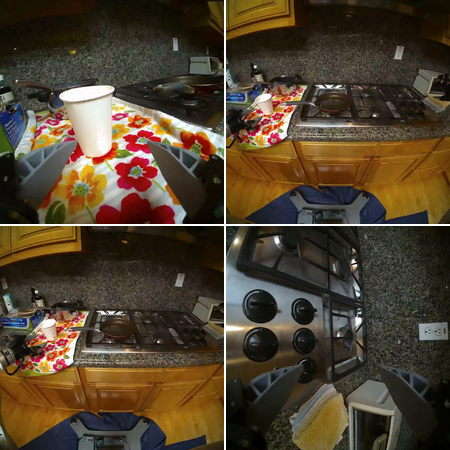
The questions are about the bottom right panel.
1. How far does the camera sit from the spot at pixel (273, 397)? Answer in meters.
0.069 m
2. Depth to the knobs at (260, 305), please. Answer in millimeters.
198 mm
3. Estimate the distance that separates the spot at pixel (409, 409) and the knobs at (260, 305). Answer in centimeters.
26.5 cm
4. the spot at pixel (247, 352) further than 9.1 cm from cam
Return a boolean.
true
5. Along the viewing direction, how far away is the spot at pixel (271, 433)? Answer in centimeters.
21.0 cm
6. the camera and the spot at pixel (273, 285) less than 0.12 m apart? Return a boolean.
false
